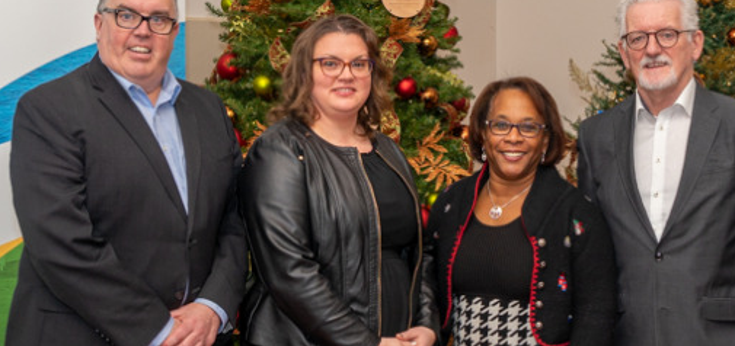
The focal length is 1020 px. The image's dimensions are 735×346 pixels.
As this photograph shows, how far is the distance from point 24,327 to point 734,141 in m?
1.73

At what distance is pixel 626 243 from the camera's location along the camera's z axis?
253 cm

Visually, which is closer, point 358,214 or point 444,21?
point 358,214

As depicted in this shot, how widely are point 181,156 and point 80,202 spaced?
290 millimetres

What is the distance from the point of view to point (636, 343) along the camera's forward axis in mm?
2508

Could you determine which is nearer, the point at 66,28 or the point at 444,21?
the point at 66,28

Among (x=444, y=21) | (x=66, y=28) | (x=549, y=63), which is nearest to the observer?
(x=66, y=28)

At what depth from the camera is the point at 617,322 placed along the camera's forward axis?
8.42ft

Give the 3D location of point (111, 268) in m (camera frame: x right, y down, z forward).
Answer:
(-0.55, 0.21, 2.23)

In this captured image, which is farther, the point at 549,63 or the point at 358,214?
the point at 549,63

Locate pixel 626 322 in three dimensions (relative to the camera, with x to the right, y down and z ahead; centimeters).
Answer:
(66, 38, 253)

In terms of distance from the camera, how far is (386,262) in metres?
2.47

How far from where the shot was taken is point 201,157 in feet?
8.05

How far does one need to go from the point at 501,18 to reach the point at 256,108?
3.79 meters

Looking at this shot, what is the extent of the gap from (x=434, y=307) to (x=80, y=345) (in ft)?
2.84

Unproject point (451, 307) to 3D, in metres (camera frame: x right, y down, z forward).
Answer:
(0.22, 0.35, 2.60)

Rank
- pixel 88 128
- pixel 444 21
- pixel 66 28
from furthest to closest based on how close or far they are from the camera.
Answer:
pixel 444 21 > pixel 66 28 > pixel 88 128

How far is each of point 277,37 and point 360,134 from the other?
1.03 meters

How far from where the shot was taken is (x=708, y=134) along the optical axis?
2.47m

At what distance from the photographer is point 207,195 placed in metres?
2.43

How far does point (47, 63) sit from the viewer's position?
9.73 ft

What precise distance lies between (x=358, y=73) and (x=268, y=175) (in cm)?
33

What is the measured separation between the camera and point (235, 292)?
8.09 feet
